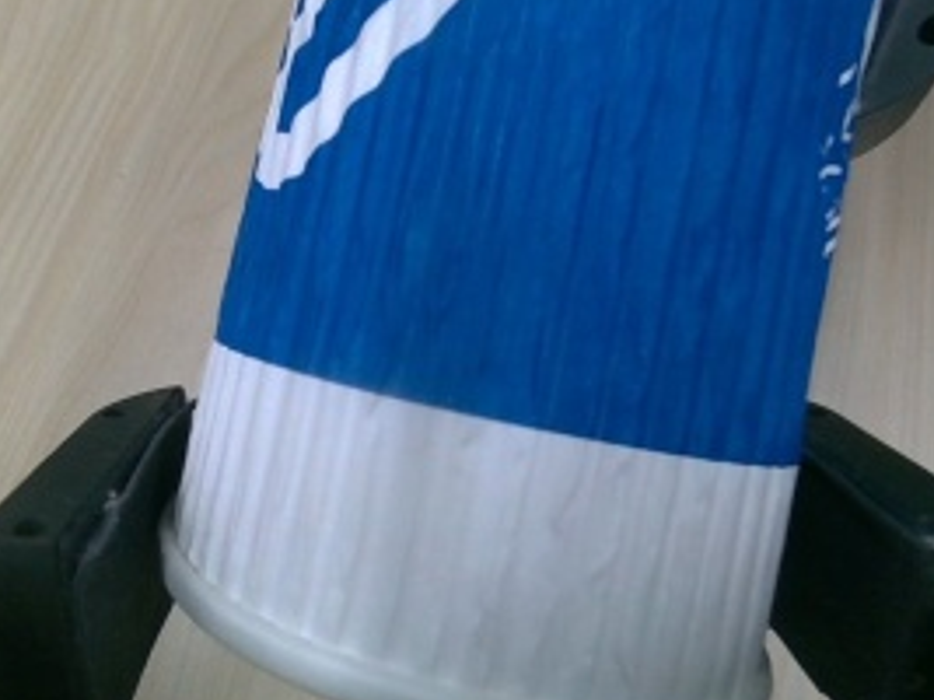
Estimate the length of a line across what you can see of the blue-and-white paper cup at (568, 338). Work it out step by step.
Actual span ≈ 5.3 cm
Opposite edges: (229, 285), (806, 376)
Apparent span = √((806 − 229)² + (376 − 285)²) = 584 px
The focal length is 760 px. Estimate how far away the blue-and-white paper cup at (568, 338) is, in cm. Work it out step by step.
Depth = focal length × actual span / apparent span = 760 × 5.3 / 584 = 6.9 cm
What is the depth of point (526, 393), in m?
0.062
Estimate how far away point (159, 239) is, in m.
0.243
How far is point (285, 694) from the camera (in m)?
0.194
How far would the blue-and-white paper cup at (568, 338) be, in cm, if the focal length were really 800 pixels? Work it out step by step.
Depth = focal length × actual span / apparent span = 800 × 5.3 / 584 = 7.3 cm
